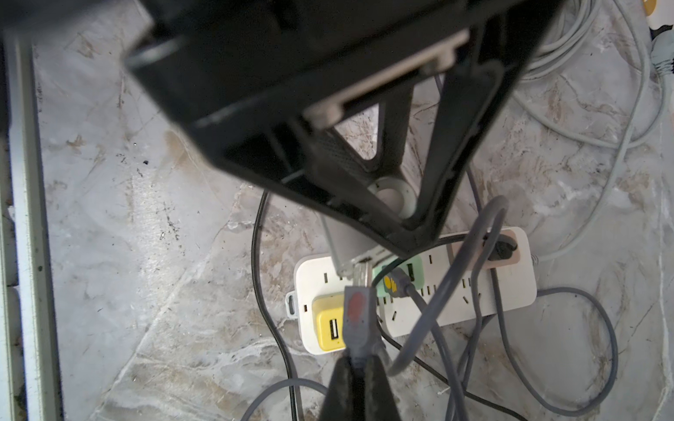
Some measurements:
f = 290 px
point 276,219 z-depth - 274 mm
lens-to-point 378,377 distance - 82 mm
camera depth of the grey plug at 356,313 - 99 mm
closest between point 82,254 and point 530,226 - Point 82,254
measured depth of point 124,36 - 272 mm
